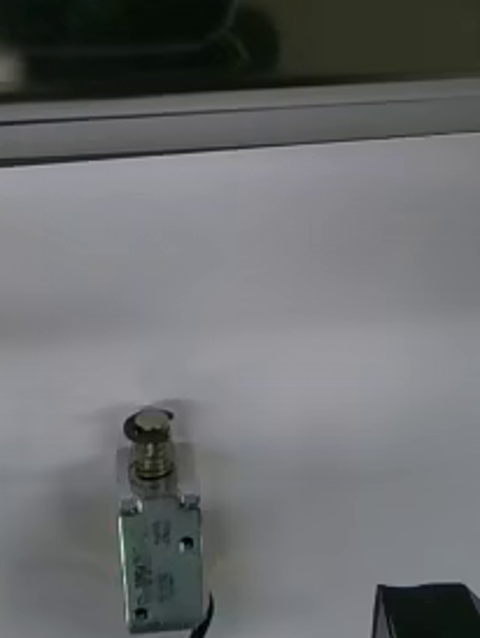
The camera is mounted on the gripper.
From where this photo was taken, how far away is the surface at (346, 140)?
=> I'd estimate 4.2 in.
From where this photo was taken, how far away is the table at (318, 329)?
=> I'd estimate 4.6 in.
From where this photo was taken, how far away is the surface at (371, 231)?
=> I'd estimate 4.4 in.
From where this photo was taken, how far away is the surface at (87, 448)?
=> I'd estimate 4.7 in.
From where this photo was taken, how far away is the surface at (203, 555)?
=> I'd estimate 5.1 in.
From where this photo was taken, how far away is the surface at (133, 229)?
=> I'd estimate 4.2 in.
